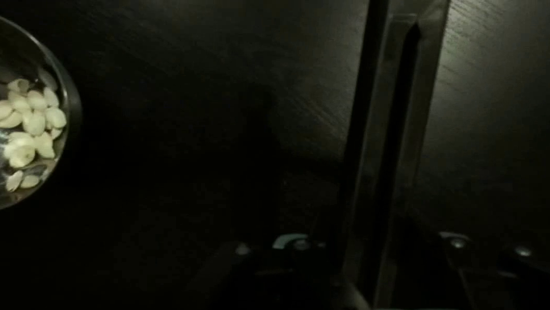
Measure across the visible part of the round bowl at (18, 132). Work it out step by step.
Actual size ≈ 11.2 cm
Edges: (18, 26), (18, 202)
Size in pixels = 202 - 26 = 176 px
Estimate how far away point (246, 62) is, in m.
0.290
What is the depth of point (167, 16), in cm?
28.6
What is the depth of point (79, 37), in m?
0.288
